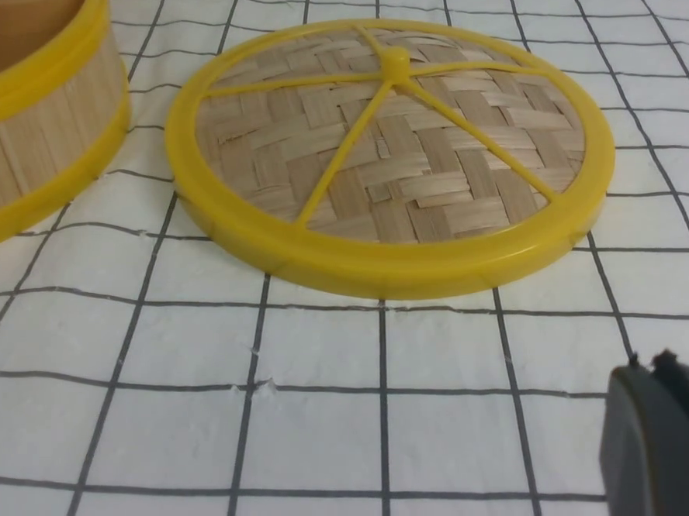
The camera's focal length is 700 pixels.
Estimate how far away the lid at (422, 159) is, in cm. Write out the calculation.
Real span ~ 20.6 cm
Edges: (169, 159), (614, 159)
Span in pixels = 614 - 169 = 445 px
Distance = focal length * real span / span in pixels = 700 * 20.6 / 445 = 32.4 cm
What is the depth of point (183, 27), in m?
0.450
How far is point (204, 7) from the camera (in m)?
0.473
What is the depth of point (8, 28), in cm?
33.1
